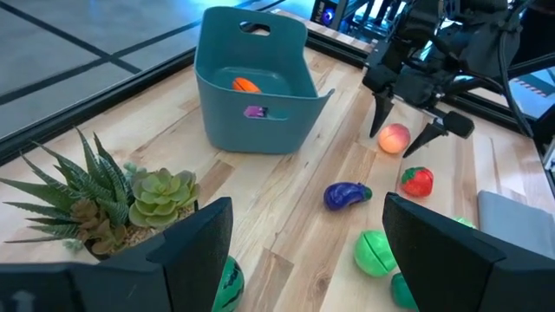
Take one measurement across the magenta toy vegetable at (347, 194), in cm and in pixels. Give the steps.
True span ≈ 3.1 cm
Opposite edges: (343, 182), (350, 204)
Span in pixels = √((350 - 343)² + (204 - 182)²) = 23 px
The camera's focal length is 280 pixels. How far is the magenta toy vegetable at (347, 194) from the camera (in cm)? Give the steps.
Distance = focal length × true span / span in pixels = 280 × 3.1 / 23 = 37.7 cm
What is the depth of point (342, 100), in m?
0.59
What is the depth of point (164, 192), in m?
0.26
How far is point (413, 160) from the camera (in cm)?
50.0
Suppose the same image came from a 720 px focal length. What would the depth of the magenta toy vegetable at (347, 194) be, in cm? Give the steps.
Distance = focal length × true span / span in pixels = 720 × 3.1 / 23 = 97.0 cm
